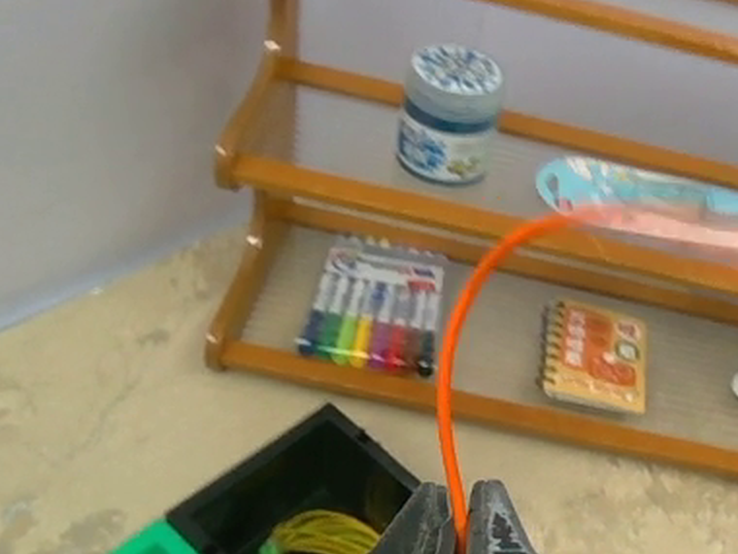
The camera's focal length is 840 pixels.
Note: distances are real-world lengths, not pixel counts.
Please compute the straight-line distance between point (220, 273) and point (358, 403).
17.2 cm.
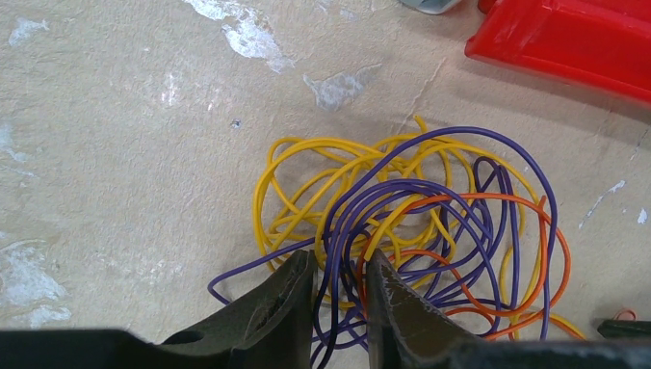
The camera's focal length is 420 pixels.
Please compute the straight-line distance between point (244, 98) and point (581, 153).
14.7 cm.
